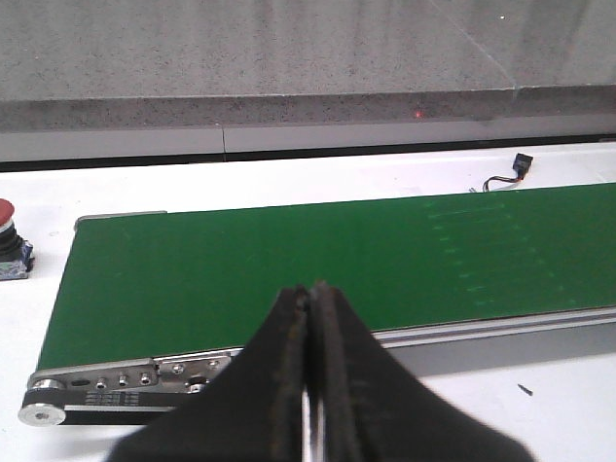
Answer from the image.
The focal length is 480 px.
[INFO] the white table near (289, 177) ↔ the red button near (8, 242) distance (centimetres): 30.6
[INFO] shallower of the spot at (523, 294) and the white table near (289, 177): spot at (523, 294)
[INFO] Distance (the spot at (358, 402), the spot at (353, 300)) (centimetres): 31.0
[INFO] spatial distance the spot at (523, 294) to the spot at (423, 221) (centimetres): 10.5
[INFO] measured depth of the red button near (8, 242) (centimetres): 43.6
